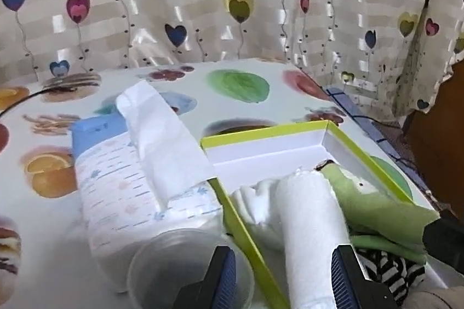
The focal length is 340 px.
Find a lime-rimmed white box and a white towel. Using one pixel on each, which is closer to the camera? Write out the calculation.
Lime-rimmed white box: at (253, 155), depth ≈ 34.6 cm
White towel: at (310, 217), depth ≈ 19.9 cm
Depths: 19.9 < 34.6
Closer to the camera: white towel
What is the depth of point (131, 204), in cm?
18.7
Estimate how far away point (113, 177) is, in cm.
19.9
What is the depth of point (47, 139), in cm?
31.1
